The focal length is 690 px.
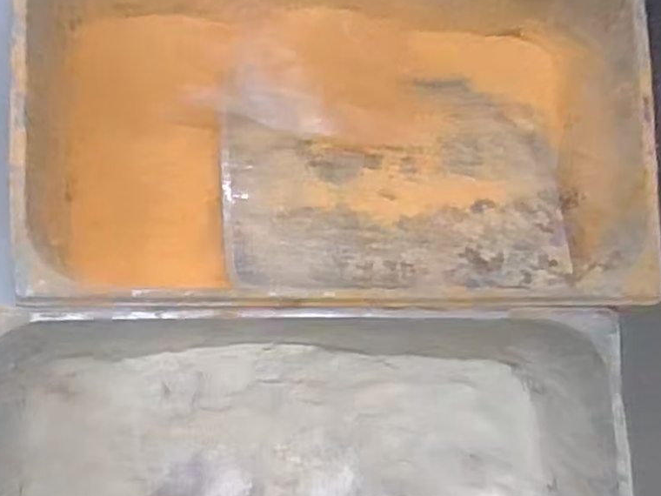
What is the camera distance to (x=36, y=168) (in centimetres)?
55.0

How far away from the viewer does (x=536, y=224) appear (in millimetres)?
683

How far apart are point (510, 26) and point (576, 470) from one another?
1.475ft

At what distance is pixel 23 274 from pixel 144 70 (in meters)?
0.290

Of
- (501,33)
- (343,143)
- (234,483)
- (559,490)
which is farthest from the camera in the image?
(501,33)

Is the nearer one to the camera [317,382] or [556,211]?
[317,382]

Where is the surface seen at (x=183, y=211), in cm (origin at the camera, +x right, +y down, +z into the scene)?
(-15.1, -3.3, 70.6)

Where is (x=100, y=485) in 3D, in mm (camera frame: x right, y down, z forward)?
(-230, 234, 633)

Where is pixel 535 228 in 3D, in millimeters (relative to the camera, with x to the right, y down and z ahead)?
(190, -12, 680)

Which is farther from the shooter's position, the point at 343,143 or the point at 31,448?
the point at 343,143

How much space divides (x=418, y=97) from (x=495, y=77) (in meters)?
0.107

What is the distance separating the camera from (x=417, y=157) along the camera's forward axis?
2.302 feet

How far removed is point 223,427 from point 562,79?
482mm

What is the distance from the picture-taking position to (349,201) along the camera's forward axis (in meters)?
0.659

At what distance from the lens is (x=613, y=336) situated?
0.567m

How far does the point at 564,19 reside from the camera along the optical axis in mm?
731

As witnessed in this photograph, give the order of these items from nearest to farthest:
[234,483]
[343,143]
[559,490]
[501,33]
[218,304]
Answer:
[234,483] → [218,304] → [559,490] → [343,143] → [501,33]

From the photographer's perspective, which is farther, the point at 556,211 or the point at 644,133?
the point at 556,211

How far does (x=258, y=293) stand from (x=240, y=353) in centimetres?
8.4

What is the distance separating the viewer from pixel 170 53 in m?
0.725

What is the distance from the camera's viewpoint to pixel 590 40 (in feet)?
2.350

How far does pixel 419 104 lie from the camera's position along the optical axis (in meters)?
0.738

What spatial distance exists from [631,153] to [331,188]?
260 millimetres
